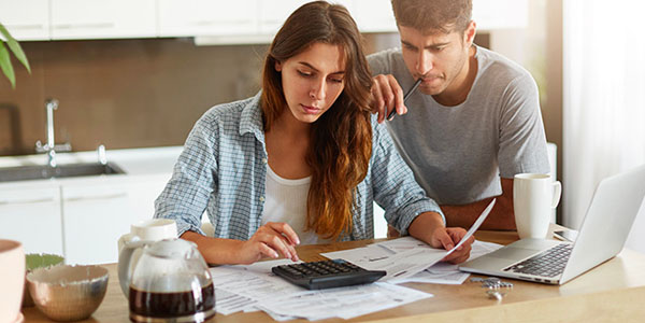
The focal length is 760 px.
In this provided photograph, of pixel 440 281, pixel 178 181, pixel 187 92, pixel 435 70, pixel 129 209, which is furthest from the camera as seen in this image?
pixel 187 92

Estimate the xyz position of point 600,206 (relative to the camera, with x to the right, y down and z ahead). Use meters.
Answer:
(0.53, 0.08, 1.44)

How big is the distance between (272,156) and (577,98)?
92.0 inches

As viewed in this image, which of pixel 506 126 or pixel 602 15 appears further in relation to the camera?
pixel 602 15

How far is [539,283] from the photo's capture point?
146 cm

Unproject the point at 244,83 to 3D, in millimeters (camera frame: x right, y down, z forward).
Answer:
(-404, -404, 3928)

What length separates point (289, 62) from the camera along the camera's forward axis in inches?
72.9

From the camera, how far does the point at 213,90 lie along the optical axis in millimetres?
3881

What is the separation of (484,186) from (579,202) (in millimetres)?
1851

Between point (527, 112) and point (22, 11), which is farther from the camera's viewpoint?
point (22, 11)

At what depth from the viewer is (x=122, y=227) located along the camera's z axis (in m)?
3.21

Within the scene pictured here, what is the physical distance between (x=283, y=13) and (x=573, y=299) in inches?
97.9

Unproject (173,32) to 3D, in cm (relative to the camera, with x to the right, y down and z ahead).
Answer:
(-67, -58, 344)

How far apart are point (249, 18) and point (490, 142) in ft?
5.49

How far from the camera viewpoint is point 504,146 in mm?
2143

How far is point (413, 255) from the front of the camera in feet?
5.43

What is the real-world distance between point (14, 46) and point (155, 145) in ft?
9.55

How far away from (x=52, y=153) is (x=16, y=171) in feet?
0.61

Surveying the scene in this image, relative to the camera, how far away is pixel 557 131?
421 cm

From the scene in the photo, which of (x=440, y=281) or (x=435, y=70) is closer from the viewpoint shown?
(x=440, y=281)

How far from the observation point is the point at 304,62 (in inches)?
71.4

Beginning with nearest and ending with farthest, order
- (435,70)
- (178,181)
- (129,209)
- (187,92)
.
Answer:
1. (178,181)
2. (435,70)
3. (129,209)
4. (187,92)

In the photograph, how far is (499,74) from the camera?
2209 millimetres
